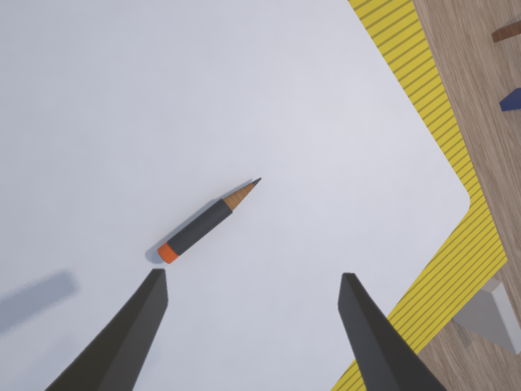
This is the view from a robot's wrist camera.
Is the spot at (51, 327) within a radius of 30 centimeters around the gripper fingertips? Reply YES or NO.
YES
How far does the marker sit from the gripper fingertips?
11.6 centimeters
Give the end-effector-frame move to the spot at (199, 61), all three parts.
left by 4.2 centimeters; up by 8.7 centimeters; forward by 14.8 centimeters
